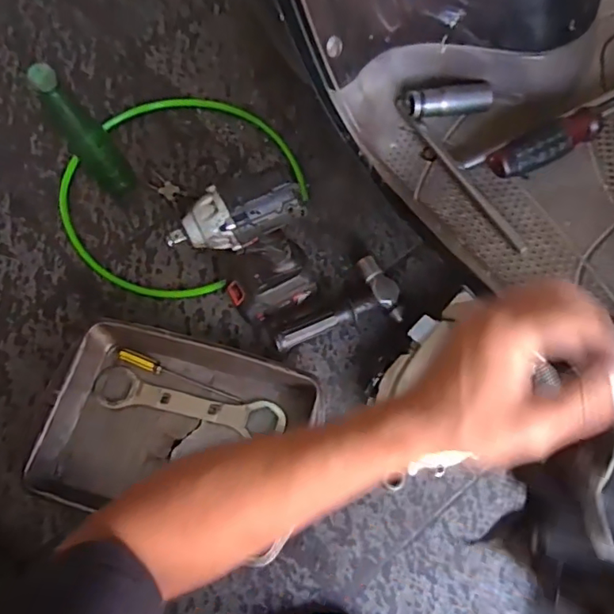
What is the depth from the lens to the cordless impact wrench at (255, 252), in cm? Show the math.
Edge pixels: (205, 190), (314, 293)
Real size parallel to the image plane ≈ 18.5 cm
Apparent size = √((314 − 205)² + (293 − 190)²) = 150 px
Focal length ≈ 520 px
Distance = focal length × real size / apparent size = 520 × 18.5 / 150 = 64.1 cm
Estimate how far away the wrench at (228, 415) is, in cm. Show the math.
Edge pixels: (96, 382), (285, 429)
Real size parallel to the image plane ≈ 26.8 cm
Apparent size = √((285 − 96)² + (429 − 382)²) = 195 px
Distance = focal length × real size / apparent size = 520 × 26.8 / 195 = 71.5 cm
